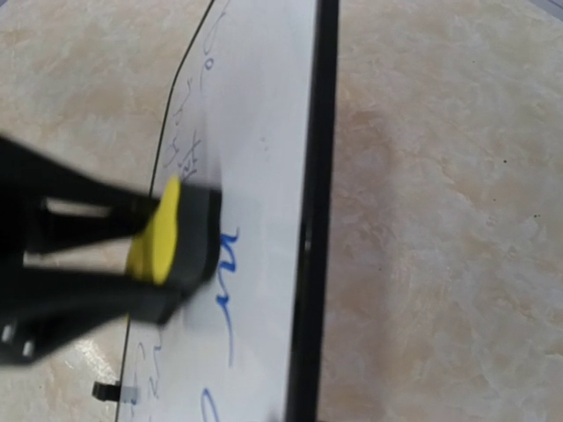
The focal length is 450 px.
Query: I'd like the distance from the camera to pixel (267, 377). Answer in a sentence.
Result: It's about 9.5 centimeters away.
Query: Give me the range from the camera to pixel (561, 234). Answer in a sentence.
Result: Its depth is about 32.2 centimeters.
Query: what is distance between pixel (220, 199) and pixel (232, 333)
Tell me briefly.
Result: Straight line: 5.8 centimeters.
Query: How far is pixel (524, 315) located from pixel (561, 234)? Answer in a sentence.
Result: It comes to 7.3 centimeters.
